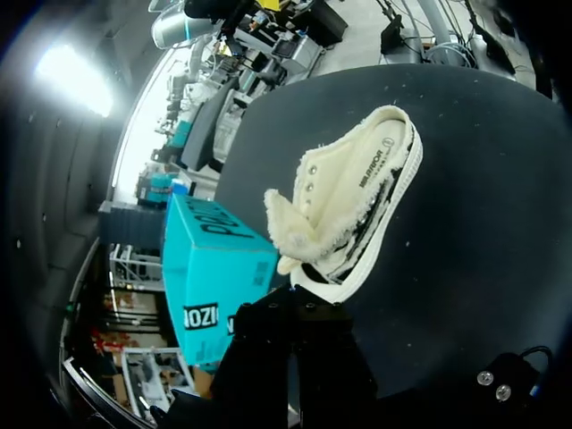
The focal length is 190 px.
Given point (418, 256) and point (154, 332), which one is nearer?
point (418, 256)

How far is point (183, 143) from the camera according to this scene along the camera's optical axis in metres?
2.207

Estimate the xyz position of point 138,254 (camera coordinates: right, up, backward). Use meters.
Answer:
(-3.039, -0.687, -2.820)

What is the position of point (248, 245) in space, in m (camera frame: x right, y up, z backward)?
(-0.071, -0.042, -0.308)

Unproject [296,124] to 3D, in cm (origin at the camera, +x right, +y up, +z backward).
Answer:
(1.0, 20.1, -36.4)

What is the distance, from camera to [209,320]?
0.271m

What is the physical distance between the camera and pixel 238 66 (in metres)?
2.932

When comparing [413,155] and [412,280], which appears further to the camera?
[412,280]

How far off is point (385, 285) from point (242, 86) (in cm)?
334.8

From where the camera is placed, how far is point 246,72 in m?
2.365

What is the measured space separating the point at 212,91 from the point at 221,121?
3.789 metres

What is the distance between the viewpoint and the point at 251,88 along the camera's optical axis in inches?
100.58

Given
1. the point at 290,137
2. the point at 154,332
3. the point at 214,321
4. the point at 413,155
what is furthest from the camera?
the point at 154,332

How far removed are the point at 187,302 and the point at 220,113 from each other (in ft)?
3.861

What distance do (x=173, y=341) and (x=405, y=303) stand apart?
399.3 centimetres

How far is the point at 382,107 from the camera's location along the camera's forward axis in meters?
0.173

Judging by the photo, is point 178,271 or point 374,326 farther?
point 178,271

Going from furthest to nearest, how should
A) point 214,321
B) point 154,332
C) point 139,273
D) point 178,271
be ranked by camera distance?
point 139,273, point 154,332, point 178,271, point 214,321

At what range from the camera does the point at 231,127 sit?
9.687 feet

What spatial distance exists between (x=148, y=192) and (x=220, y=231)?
1632 millimetres

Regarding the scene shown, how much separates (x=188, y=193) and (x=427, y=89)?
4.517 ft

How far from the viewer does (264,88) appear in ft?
7.009

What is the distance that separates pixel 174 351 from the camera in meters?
1.363
